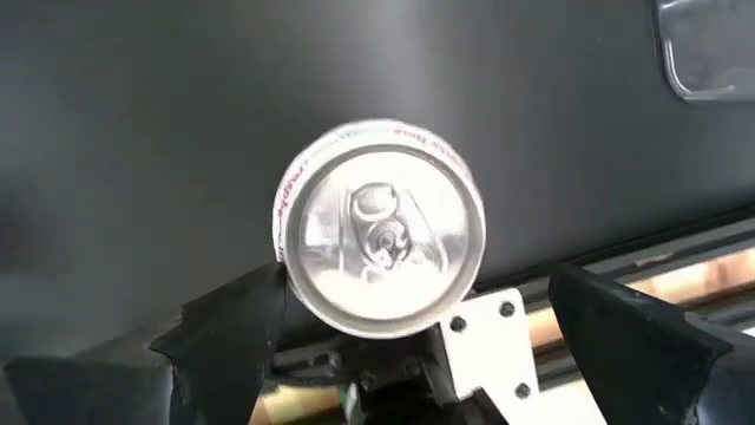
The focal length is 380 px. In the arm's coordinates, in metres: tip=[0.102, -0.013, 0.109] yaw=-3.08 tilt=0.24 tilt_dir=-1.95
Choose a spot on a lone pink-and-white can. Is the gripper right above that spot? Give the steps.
Lone pink-and-white can: at (380, 224)
Spot straight below the gripper: (418, 279)
Gap right in the picture ≈ -0.011 m
Gap up in the picture ≈ 0.017 m
Picture right, in the arm's axes = (cos(yaw), sin(yaw)) = (cos(-3.08), sin(-3.08)) = (-0.998, -0.062)
Picture up, in the arm's axes = (-sin(yaw), cos(yaw)) = (0.062, -0.998)
Move = gap right × picture right + gap up × picture up = -0.011 × (-0.998, -0.062) + 0.017 × (0.062, -0.998) = (0.012, -0.016) m
Target = tip + move = (0.102, -0.013) + (0.012, -0.016) = (0.114, -0.029) m
Distance to move = √(0.012² + (-0.016)²) = 0.02000 m
Lined up (within 0.02 m)? 0.02000 ≥ 0.02, so no
